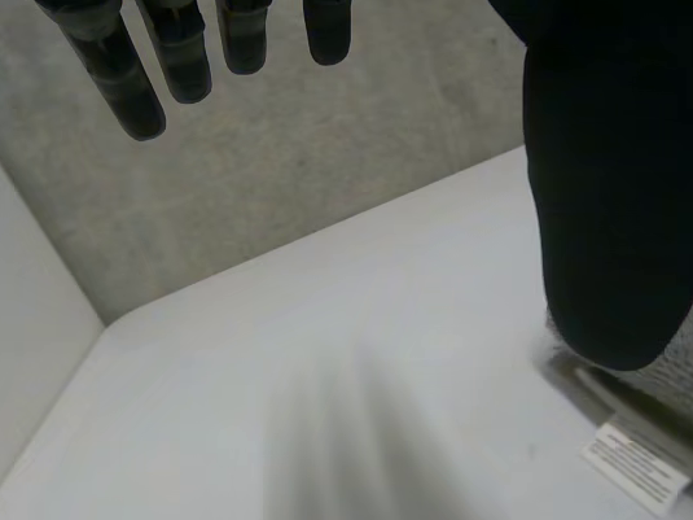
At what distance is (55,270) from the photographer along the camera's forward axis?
0.673 meters

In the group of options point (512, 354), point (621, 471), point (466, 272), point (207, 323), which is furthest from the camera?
point (207, 323)

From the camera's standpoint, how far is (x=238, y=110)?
26.73 inches

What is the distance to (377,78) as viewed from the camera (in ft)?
2.260

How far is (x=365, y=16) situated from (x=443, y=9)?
0.105 m

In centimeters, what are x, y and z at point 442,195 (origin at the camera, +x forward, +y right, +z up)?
(68.5, 12.9, 8.7)

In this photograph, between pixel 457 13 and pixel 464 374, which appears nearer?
pixel 464 374

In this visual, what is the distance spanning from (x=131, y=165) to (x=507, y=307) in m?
0.533

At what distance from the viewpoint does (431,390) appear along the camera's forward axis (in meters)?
0.343

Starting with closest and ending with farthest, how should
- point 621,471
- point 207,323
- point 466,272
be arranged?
point 621,471 < point 466,272 < point 207,323

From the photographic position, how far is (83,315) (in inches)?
27.24

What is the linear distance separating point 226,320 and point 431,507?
1.275 ft

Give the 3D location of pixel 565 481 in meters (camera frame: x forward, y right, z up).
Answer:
(0.238, 0.103, -0.104)

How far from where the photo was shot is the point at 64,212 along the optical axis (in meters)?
0.694

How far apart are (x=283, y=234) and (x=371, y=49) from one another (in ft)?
0.922

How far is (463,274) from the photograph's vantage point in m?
0.472

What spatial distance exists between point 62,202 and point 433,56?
0.543 meters

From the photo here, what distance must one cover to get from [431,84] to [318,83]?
15.8 centimetres

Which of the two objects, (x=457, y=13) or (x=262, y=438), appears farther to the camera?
(x=457, y=13)

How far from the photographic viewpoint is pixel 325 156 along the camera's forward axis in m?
0.714

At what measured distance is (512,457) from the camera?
265 millimetres

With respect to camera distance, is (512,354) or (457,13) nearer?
(512,354)

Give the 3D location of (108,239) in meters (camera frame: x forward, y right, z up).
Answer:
(0.714, -0.336, 0.029)
